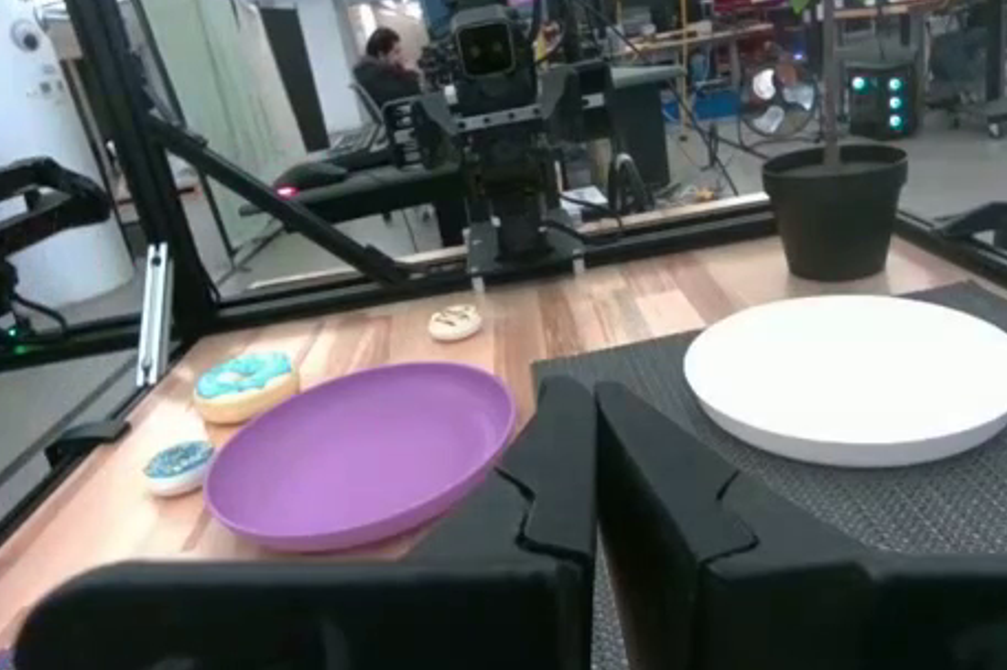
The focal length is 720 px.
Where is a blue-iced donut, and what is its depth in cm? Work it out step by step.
Position in the image: (252, 380)
Edge pixels: (200, 409), (290, 364)
Size in the image = sqrt((290 - 200)**2 + (409 - 364)**2) = 101 px
True size ~ 7.3 cm
Distance from the camera = focal length * true size / size in the image = 720 * 7.3 / 101 = 52.0 cm
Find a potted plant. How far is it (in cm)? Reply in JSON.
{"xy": [836, 181], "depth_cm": 57.4}
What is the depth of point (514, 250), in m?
0.756
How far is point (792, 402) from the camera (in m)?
0.441
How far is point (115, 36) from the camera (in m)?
0.673
